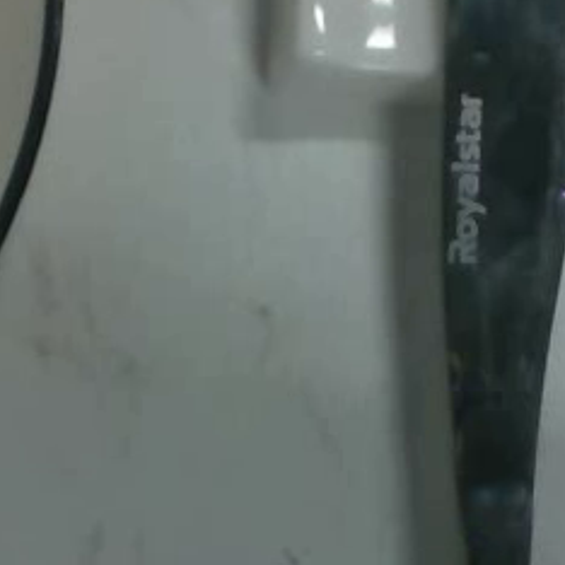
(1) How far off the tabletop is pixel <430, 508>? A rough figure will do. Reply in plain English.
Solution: It's 0 in up.
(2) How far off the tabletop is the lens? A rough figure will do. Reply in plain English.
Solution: The camera is at 8 in.
